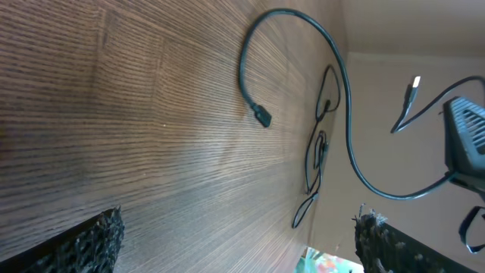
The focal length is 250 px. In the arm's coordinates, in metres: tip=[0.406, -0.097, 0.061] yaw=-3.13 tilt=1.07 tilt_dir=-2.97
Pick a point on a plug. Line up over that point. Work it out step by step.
Plug: pixel (261, 114)
Spot straight below the gripper: (113, 176)
Error right in the picture ≈ 0.184 m
Error up in the picture ≈ -0.001 m
Picture right, in the arm's axes = (cos(yaw), sin(yaw)) = (cos(-3.13), sin(-3.13)) = (-1.000, -0.012)
Picture up, in the arm's axes = (-sin(yaw), cos(yaw)) = (0.012, -1.000)
Move = error right × picture right + error up × picture up = 0.184 × (-1.000, -0.012) + (-0.001) × (0.012, -1.000) = (-0.184, -0.001) m
New position = tip + move = (0.406, -0.097) + (-0.184, -0.001) = (0.222, -0.098) m
Length of the move = √((-0.184)² + (-0.001)²) = 0.184 m
Lined up already (within 0.02 m)? 0.184 ≥ 0.02, so no
